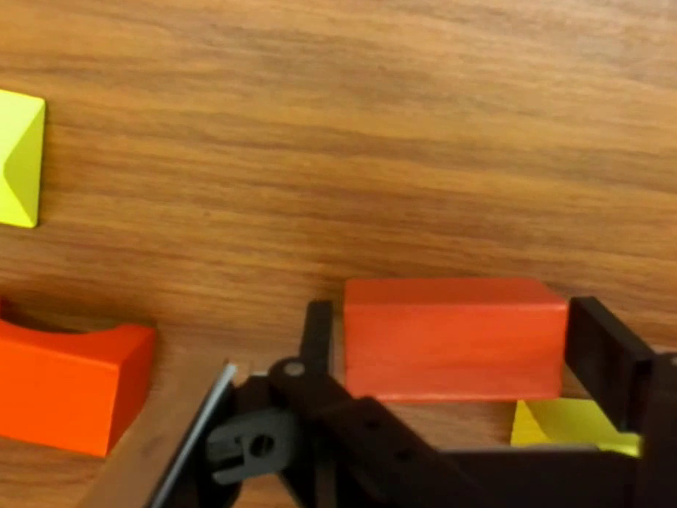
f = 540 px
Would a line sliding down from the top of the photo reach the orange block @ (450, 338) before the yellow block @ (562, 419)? yes
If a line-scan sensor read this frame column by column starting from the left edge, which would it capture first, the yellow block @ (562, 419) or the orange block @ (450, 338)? the orange block
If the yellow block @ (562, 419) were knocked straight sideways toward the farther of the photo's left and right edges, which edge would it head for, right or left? left
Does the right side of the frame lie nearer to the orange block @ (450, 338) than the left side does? yes
